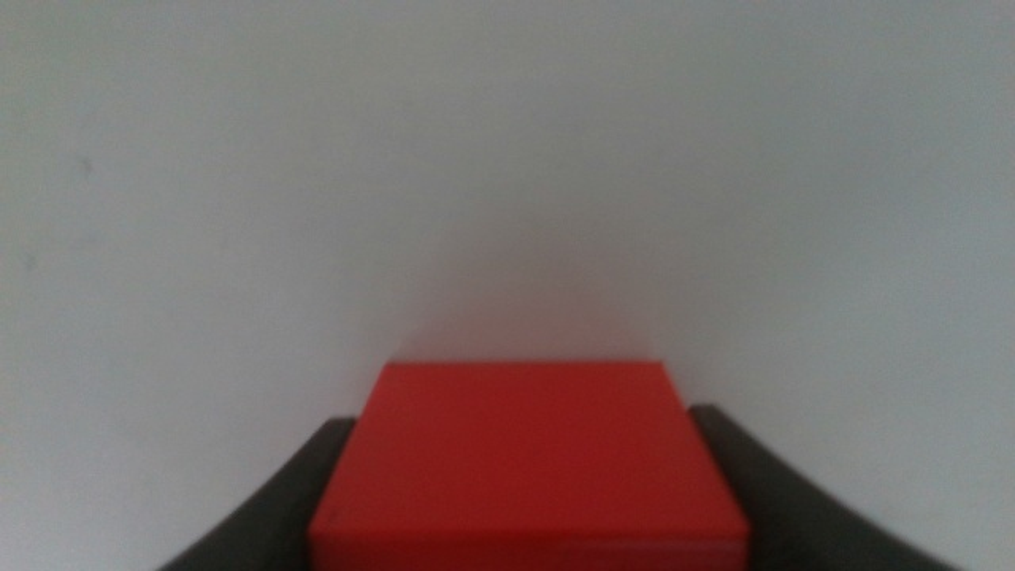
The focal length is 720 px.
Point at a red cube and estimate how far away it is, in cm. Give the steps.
Pixel: (530, 467)
Edges: (337, 466), (716, 466)
Size in the image = 716 - 337 = 379 px
Physical size ≈ 5.1 cm
Distance = focal length × physical size / size in the image = 720 × 5.1 / 379 = 9.7 cm
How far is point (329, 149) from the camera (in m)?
0.120
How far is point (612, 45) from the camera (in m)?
0.117
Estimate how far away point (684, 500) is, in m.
0.088
